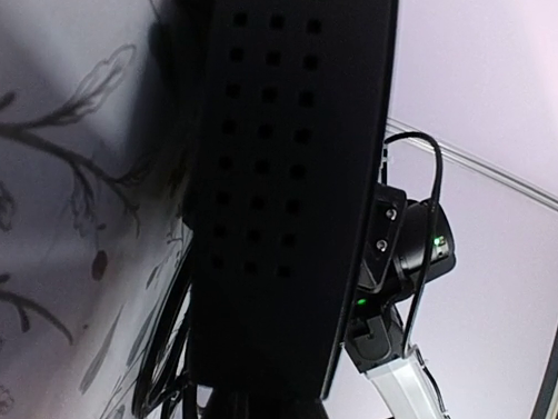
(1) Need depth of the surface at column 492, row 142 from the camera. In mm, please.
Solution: Roughly 765 millimetres
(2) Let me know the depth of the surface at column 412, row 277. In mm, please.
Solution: Roughly 325 millimetres
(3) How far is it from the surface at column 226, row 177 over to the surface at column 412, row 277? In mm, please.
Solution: Roughly 301 millimetres
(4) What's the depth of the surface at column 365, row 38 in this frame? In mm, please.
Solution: Roughly 53 millimetres
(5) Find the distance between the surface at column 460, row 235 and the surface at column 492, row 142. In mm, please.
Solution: Roughly 235 millimetres
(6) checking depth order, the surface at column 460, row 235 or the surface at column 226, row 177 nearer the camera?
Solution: The surface at column 226, row 177
